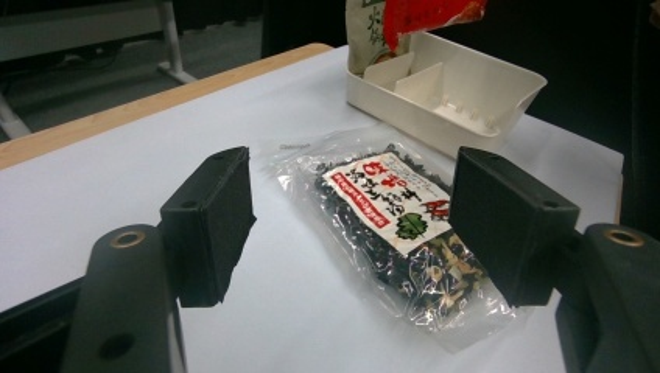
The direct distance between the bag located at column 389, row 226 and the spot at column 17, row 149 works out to 39.9 cm.
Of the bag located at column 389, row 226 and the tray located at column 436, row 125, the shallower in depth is the bag.
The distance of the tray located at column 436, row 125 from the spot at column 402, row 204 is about 14.3 cm.
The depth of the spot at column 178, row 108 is 43.6 cm.
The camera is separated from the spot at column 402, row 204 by 32.0 cm.
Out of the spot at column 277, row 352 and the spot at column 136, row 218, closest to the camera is the spot at column 277, row 352.
